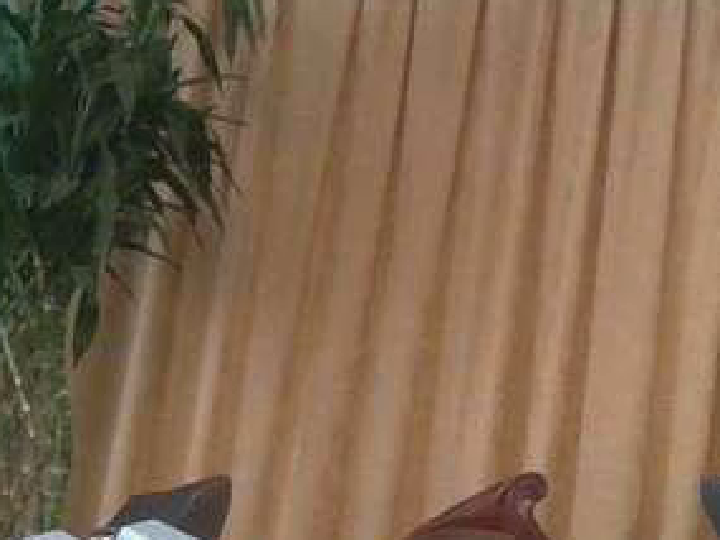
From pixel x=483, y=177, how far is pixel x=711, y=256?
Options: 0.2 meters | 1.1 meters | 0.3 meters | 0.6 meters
0.6 meters
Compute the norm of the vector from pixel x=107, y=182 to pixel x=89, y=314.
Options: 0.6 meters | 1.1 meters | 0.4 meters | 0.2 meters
0.4 meters
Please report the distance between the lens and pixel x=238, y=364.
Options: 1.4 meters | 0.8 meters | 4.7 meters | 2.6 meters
2.6 meters
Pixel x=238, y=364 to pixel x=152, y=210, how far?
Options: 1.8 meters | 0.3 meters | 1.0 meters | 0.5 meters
0.5 meters
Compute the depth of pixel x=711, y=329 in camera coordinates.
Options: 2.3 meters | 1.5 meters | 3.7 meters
2.3 meters
